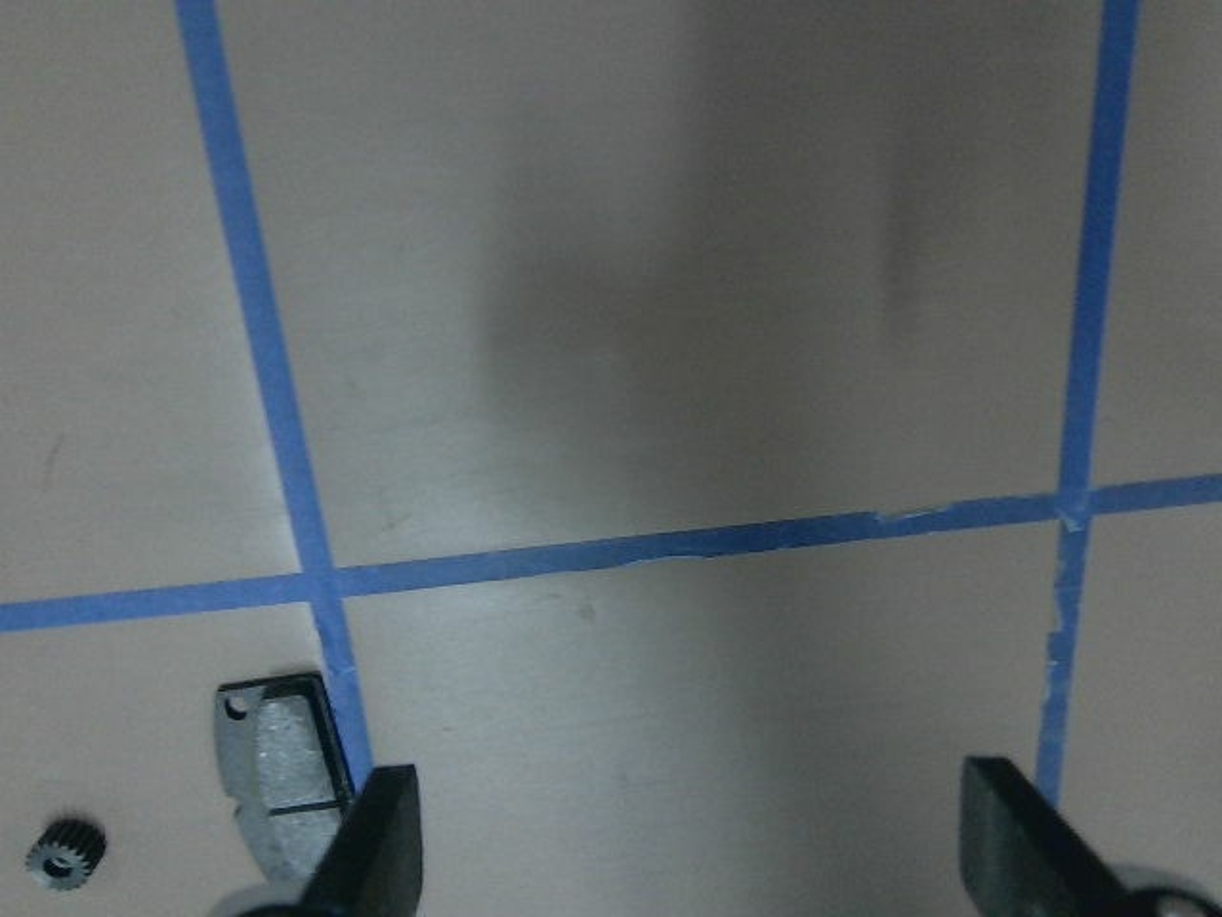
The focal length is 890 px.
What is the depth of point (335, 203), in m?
0.243
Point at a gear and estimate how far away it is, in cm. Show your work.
Location: (69, 849)
Edges: (42, 834), (90, 872)
Apparent size = √((90 − 42)² + (872 − 834)²) = 61 px
Actual size ≈ 2.1 cm
Distance from the camera = focal length × actual size / apparent size = 890 × 2.1 / 61 = 30.6 cm
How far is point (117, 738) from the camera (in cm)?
29.7
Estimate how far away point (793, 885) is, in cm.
33.1
